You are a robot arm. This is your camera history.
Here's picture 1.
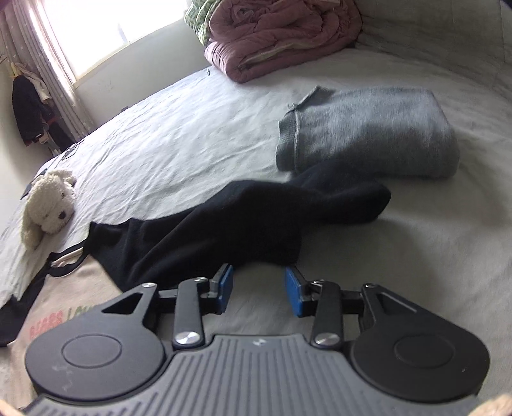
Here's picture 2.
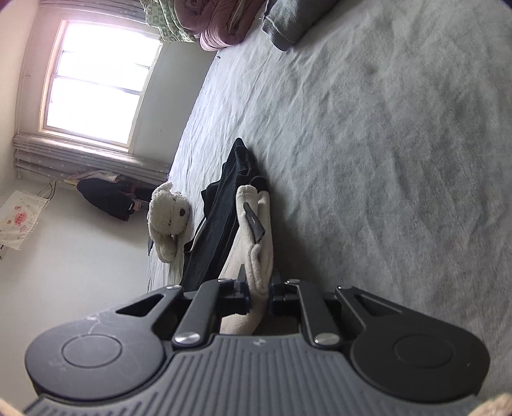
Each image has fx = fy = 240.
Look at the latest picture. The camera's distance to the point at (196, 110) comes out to 119.2 cm.
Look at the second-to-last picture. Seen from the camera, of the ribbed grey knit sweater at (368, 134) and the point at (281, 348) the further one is the ribbed grey knit sweater at (368, 134).
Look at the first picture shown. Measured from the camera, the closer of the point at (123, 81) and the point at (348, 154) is the point at (348, 154).
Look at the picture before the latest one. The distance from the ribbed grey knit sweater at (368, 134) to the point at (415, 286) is 14.5 cm.
